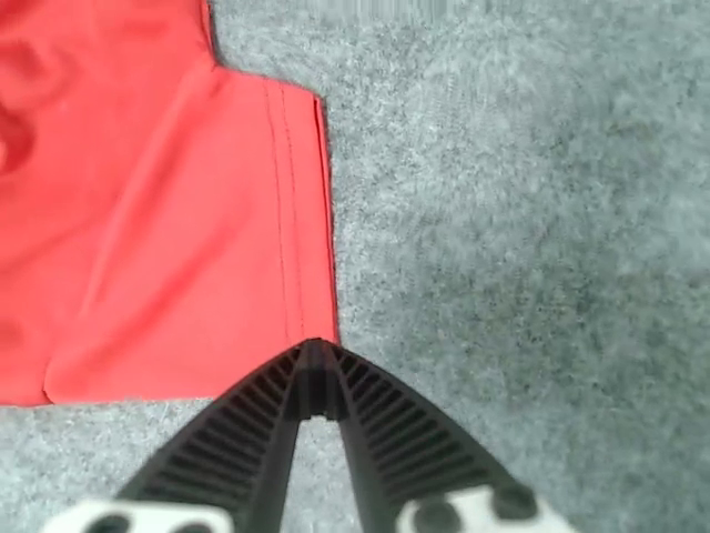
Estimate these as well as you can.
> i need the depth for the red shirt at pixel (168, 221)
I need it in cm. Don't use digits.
eighteen centimetres
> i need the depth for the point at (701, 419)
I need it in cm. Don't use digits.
seventeen centimetres
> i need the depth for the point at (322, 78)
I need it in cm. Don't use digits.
eighteen centimetres
